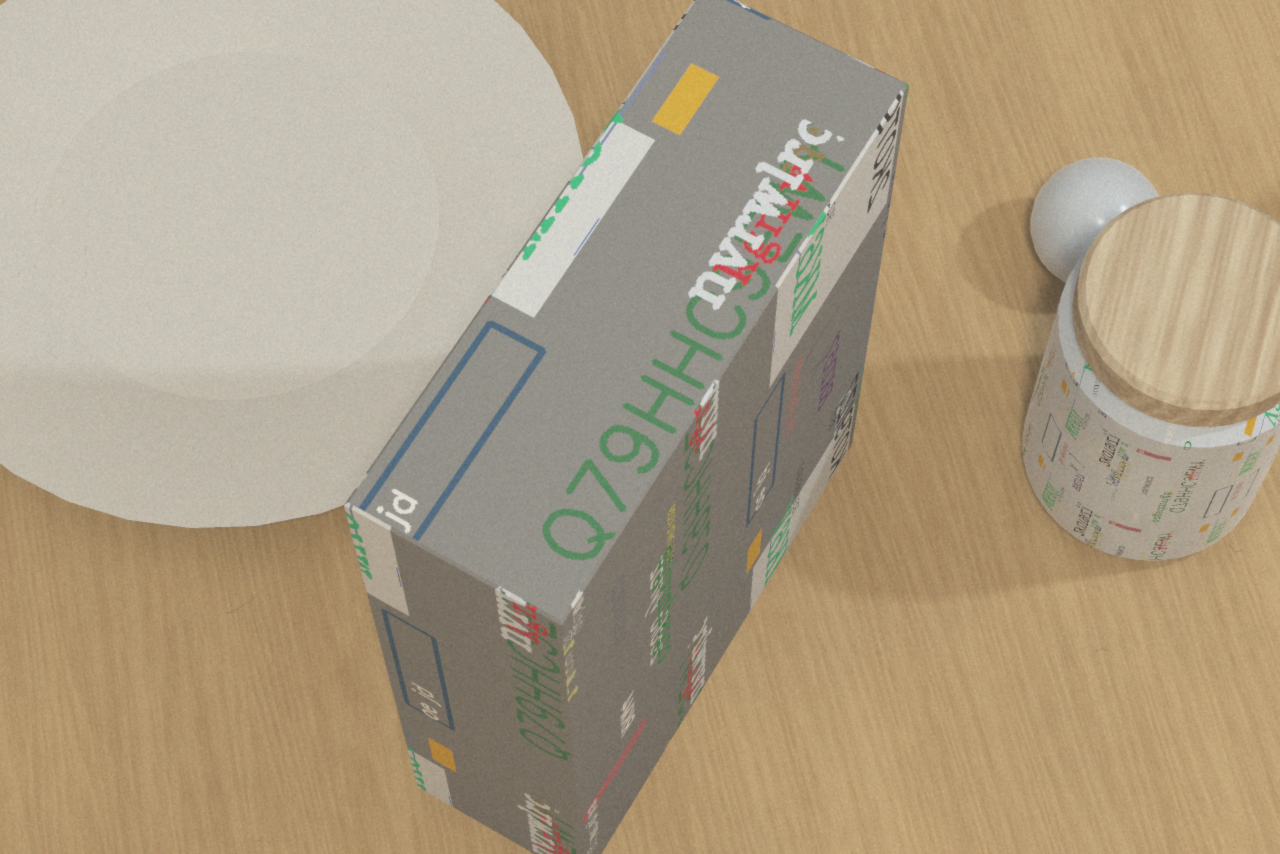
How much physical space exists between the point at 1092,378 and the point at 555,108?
224 millimetres

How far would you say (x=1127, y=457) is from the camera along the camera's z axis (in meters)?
0.77

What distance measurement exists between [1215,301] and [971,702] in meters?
0.15

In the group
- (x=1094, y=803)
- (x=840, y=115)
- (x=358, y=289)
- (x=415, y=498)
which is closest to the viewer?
(x=415, y=498)

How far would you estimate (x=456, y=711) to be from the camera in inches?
28.04

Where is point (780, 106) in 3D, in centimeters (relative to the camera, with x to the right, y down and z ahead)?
(3.5, -7.9, 66.0)

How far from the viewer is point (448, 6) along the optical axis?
2.994ft

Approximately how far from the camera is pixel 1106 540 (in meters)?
0.83

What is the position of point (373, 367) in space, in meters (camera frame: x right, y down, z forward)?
(-0.086, -0.019, 0.862)

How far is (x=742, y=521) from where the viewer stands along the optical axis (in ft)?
2.44

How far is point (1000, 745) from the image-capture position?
32.01 inches

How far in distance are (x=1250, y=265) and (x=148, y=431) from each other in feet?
1.13

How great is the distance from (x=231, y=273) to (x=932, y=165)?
0.775 ft

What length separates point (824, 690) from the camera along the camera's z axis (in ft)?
2.69

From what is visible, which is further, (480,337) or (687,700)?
(687,700)

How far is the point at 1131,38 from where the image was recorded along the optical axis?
0.92m
